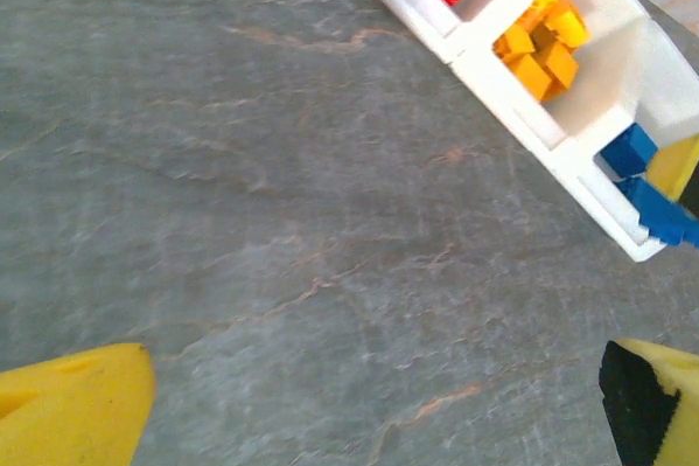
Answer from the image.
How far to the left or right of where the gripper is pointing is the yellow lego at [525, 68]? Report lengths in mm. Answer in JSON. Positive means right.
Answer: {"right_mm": 123}
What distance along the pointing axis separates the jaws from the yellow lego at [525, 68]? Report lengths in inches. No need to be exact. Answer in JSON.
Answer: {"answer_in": 12}
